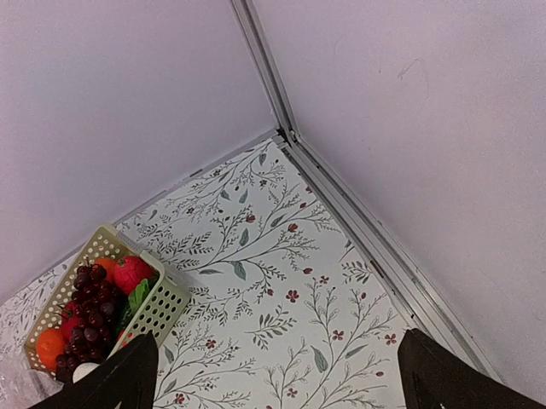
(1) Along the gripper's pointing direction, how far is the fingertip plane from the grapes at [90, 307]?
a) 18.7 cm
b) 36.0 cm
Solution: a)
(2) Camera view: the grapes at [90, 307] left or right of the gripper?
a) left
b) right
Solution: a)
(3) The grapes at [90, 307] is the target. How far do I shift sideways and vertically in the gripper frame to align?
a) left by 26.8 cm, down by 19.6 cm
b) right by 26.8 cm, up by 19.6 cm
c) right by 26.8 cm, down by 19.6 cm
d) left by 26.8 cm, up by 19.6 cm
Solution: a)
